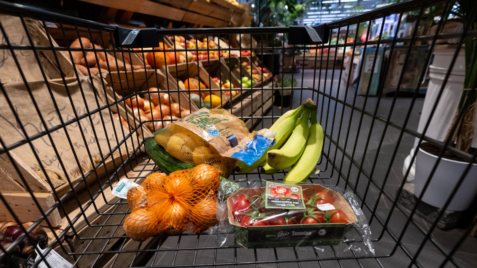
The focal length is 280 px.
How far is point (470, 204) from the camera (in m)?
0.893
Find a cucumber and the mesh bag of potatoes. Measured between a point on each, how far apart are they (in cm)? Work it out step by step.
Cucumber: pixel (181, 165), depth ≈ 61.5 cm
Mesh bag of potatoes: pixel (212, 139), depth ≈ 58.3 cm
Offset in the image plane ≈ 9.3 cm
Depth offset = 61.5 - 58.3 = 3.2 cm
Straight-line distance = √(offset in the image plane² + depth offset²) = √(9.3² + 3.2²) = 9.8 cm
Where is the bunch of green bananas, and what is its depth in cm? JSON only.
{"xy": [292, 145], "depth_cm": 61.6}
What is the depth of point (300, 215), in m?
0.448
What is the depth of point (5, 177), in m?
0.617
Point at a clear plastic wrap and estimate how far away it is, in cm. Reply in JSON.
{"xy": [293, 217], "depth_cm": 44.6}
